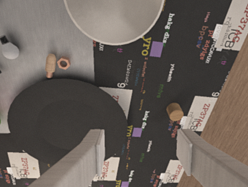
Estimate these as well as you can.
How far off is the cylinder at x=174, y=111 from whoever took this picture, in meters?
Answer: 0.382m
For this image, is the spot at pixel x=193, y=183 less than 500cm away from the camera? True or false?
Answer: True
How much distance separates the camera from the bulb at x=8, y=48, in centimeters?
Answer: 30.1cm
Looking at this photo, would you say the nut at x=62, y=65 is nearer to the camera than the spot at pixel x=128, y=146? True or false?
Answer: True
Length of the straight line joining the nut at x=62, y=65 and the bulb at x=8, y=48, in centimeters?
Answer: 8.5cm
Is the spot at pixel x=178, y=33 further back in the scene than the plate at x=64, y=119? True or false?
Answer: False
